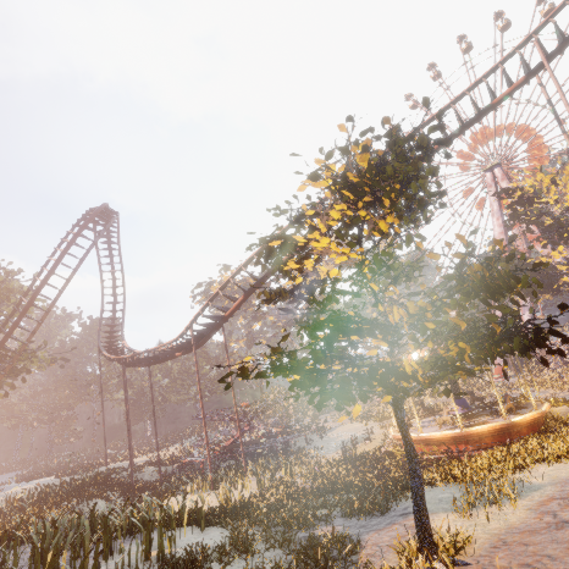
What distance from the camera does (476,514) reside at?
8.60 m

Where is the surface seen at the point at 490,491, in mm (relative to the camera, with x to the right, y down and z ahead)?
(5069, 5047, 9711)

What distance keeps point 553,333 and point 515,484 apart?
6.26 metres

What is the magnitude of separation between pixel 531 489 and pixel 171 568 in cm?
812

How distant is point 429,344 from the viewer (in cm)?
554

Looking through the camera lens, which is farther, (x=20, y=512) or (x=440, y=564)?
(x=20, y=512)

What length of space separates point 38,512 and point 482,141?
2491 inches

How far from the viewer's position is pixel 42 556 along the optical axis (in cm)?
1130

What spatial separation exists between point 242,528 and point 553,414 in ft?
55.1

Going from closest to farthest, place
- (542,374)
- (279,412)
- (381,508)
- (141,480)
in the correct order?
(381,508), (141,480), (542,374), (279,412)

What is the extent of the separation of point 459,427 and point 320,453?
1185 cm

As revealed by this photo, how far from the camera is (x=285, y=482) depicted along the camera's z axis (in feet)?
56.1

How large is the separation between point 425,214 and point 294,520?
27.0ft

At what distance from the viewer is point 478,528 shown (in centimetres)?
796

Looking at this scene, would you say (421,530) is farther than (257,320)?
No

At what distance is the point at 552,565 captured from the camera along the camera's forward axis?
20.1 feet

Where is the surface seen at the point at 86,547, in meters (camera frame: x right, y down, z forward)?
(-4.39, 5.81, 9.09)

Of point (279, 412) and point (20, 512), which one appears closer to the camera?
point (20, 512)

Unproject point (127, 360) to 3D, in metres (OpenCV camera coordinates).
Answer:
(-11.90, 5.70, 30.39)

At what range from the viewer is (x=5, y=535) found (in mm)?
10070

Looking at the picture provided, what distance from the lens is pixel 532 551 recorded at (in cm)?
666

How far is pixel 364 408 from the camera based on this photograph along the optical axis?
51.4 metres

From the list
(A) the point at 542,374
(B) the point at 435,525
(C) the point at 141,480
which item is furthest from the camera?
(A) the point at 542,374
